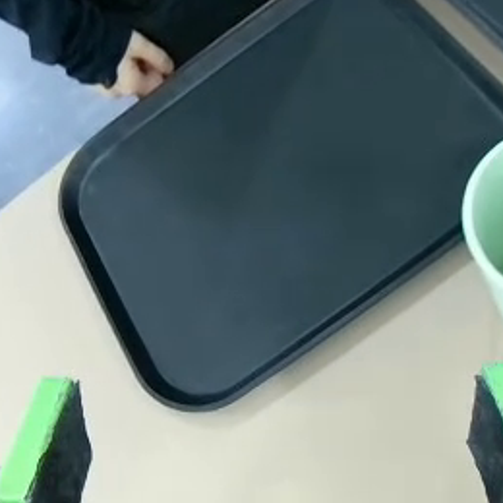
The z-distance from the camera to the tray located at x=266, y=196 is 53.1 cm.
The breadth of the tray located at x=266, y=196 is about 33.8 cm.
